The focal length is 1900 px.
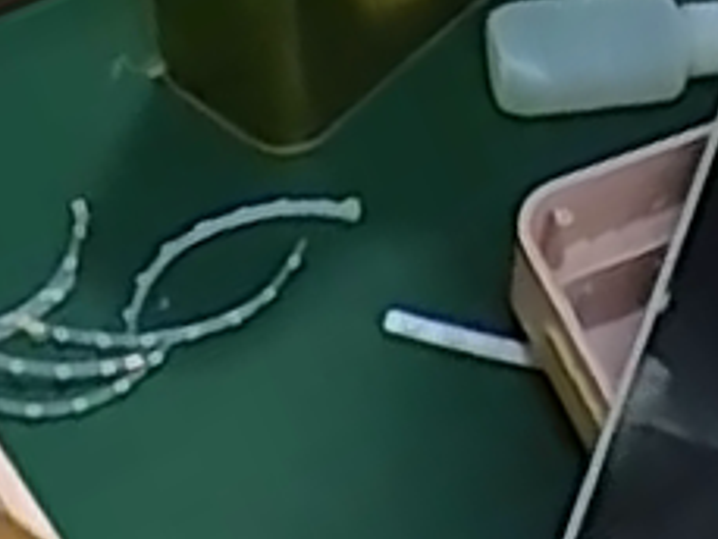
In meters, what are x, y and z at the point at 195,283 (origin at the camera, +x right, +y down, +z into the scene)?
(-0.046, 0.004, 0.540)

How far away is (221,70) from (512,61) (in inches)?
3.40

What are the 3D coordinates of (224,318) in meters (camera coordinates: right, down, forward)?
(-0.037, 0.013, 0.527)

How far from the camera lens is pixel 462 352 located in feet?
1.717

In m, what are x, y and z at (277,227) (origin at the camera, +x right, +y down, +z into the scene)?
(-0.023, -0.012, 0.547)

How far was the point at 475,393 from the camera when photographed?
52.5cm

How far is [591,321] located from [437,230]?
0.063 meters

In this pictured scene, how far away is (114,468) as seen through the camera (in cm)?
51.9

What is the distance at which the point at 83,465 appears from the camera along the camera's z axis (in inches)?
20.37

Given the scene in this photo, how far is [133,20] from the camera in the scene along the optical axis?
58.5 centimetres

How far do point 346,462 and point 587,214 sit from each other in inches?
3.78

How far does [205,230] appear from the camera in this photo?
54.8cm

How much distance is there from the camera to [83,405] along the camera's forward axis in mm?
520

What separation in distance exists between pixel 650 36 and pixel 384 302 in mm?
116

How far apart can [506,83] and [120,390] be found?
14.5 centimetres

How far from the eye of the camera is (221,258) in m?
0.544

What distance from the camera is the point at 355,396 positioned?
527mm

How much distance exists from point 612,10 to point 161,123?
5.48 inches
